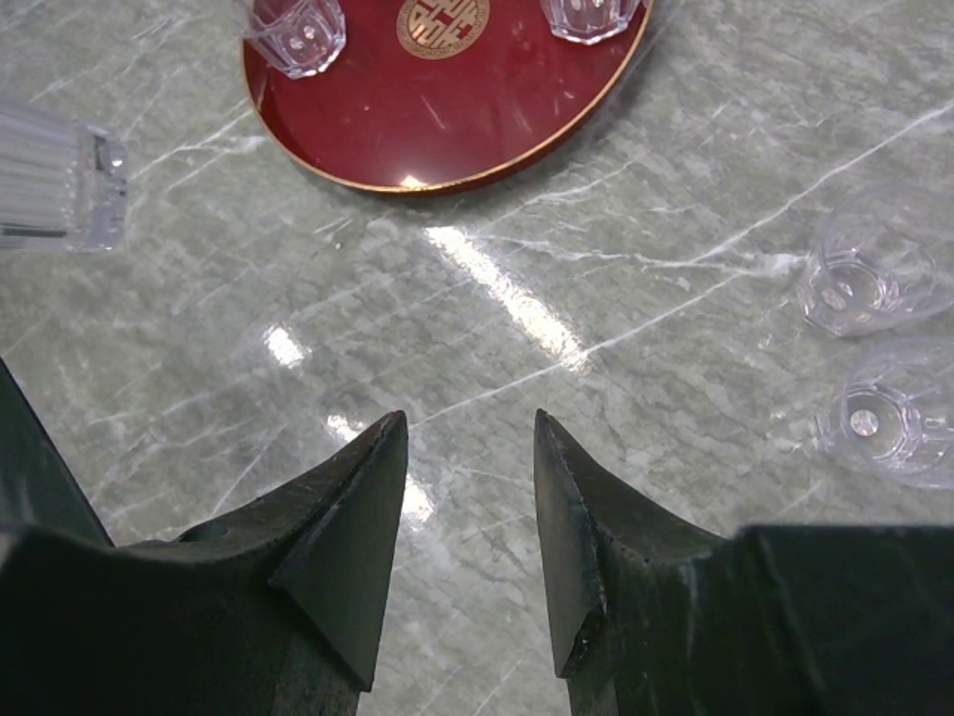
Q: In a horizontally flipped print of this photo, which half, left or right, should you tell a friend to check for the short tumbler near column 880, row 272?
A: left
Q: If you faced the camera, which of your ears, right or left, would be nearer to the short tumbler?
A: left
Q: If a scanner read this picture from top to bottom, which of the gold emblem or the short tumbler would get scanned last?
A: the short tumbler
